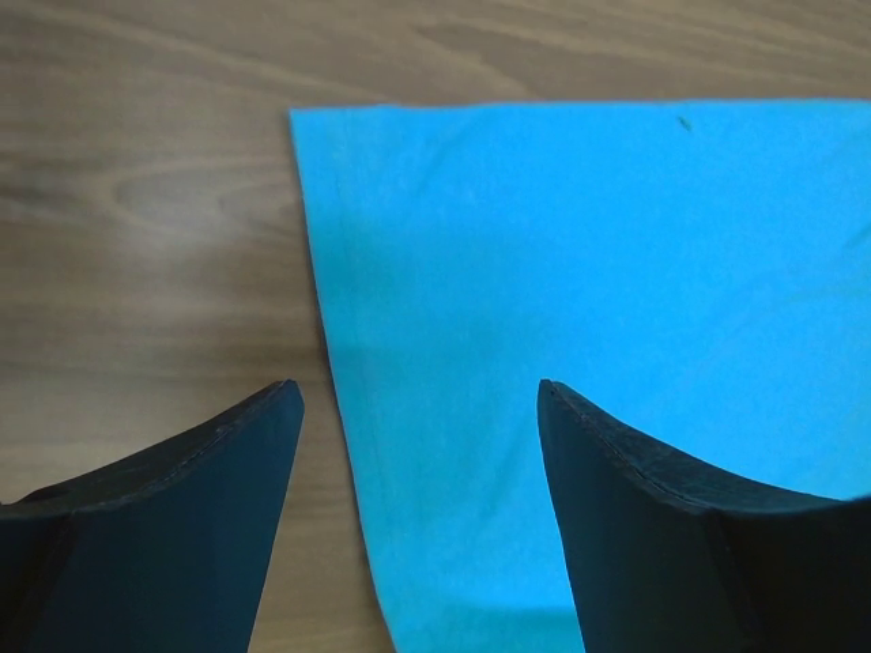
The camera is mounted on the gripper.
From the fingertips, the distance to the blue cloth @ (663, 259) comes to 0.167 m.
